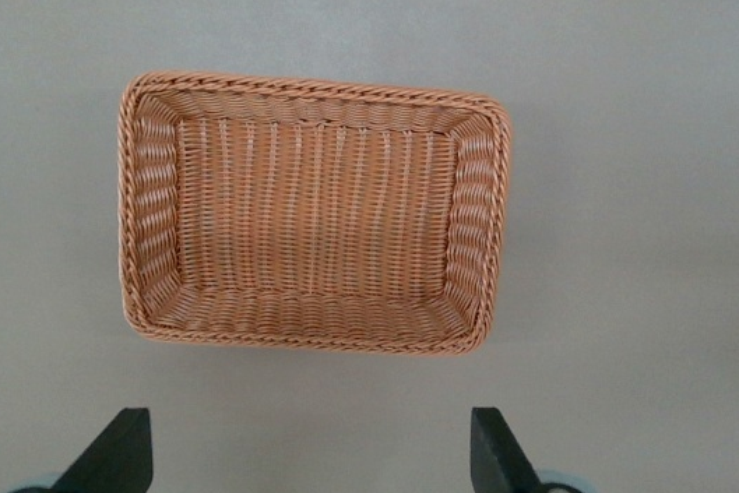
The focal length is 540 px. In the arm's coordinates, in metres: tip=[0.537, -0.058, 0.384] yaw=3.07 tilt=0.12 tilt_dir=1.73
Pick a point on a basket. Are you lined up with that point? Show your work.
Basket: pixel (301, 212)
Where the gripper would land: (325, 200)
Gap right in the picture ≈ -0.025 m
Gap up in the picture ≈ -0.012 m
Picture right, in the arm's axes = (cos(yaw), sin(yaw)) = (cos(3.07), sin(3.07)) = (-0.997, 0.072)
Picture up, in the arm's axes = (-sin(yaw), cos(yaw)) = (-0.072, -0.997)
Move = gap right * picture right + gap up * picture up = -0.025 * (-0.997, 0.072) + (-0.012) * (-0.072, -0.997) = (0.026, 0.010) m
Goal = tip + move = (0.537, -0.058) + (0.026, 0.010) = (0.563, -0.048) m
Distance to move = sqrt(0.026^2 + 0.010^2) = 0.028 m
Lined up (within 0.02 m)? 0.028 >= 0.02, so no
